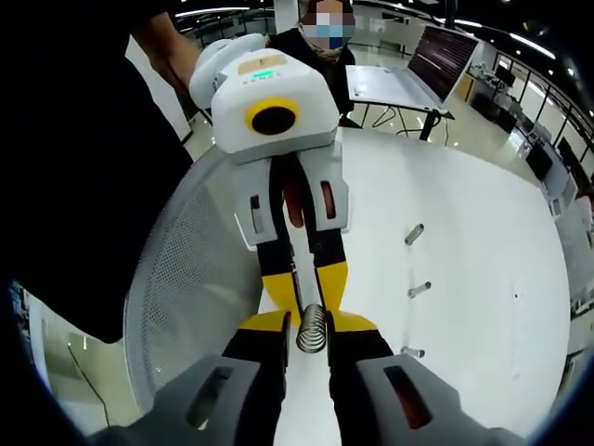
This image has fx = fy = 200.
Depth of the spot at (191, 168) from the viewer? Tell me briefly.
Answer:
24.2 cm or so.
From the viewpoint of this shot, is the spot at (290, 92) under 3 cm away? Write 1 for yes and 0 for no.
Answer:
0
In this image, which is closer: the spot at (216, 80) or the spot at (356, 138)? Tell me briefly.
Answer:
The spot at (216, 80), it seems.
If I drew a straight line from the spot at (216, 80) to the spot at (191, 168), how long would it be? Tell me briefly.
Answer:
My estimate is 19.7 cm.
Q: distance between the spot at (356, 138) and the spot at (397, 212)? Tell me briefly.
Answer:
Just about 25.8 cm.
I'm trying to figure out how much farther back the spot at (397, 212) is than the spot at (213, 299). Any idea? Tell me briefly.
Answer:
Approximately 6.4 cm.
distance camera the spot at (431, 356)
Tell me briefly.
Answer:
The camera is 22.5 cm from the spot at (431, 356).
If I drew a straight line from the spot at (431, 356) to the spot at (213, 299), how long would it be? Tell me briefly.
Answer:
39.2 cm or so.
